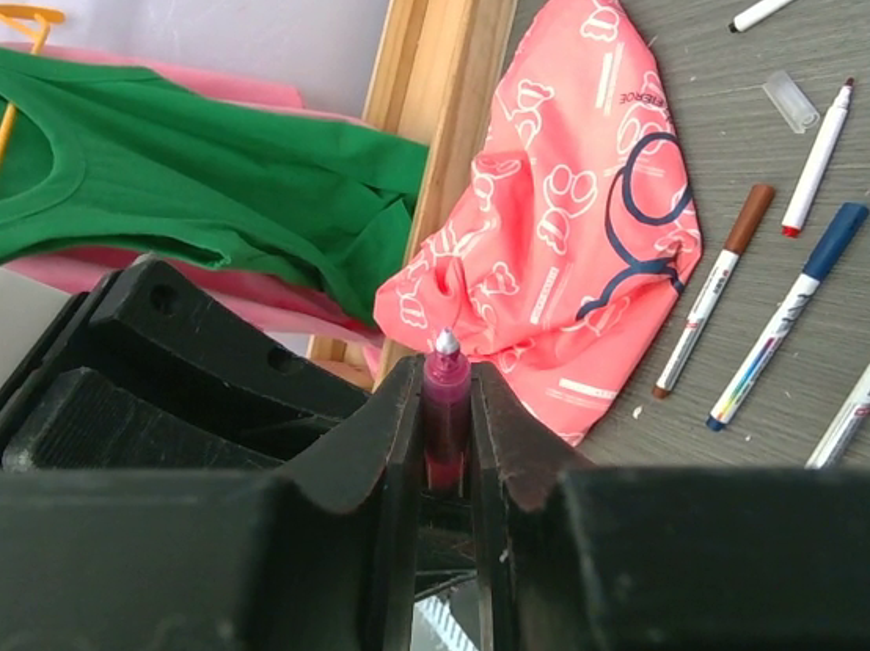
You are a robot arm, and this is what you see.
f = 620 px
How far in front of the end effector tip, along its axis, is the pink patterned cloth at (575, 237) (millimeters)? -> roughly 227 mm
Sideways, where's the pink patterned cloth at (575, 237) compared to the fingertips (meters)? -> 0.085 m to the right
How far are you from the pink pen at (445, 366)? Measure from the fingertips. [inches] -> roughly 1.2 in
